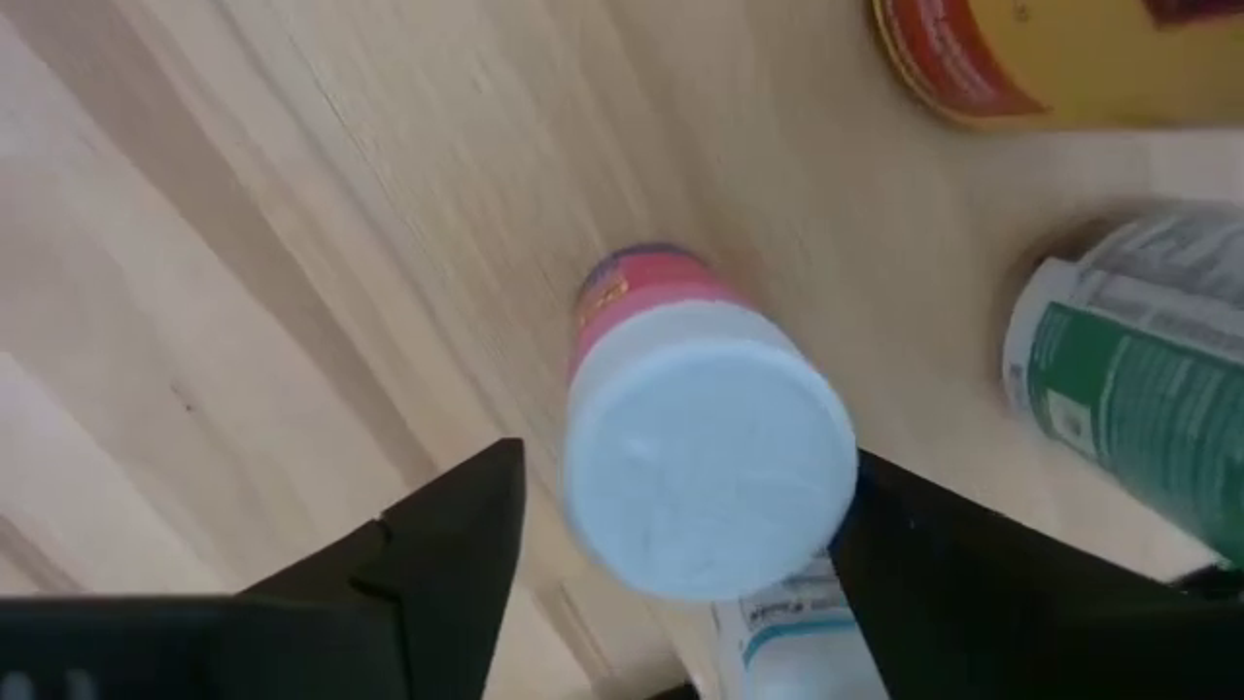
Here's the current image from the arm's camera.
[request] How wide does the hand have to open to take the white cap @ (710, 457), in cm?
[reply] 3.6
